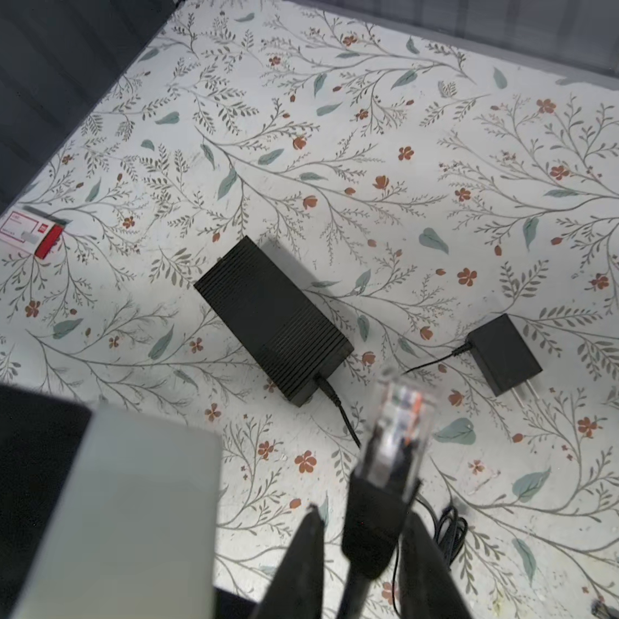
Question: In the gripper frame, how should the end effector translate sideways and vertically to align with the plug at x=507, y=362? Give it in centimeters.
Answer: 11.1 cm to the right, then 6.3 cm down.

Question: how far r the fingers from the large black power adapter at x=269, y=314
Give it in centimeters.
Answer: 24.0 cm.

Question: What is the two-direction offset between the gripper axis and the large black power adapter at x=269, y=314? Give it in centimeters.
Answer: 7.5 cm to the left, then 4.9 cm down.

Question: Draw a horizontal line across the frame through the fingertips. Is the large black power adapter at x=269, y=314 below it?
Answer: No.

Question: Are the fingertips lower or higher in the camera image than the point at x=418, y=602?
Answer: Higher.

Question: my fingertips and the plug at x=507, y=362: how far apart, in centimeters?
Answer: 21.3 cm.

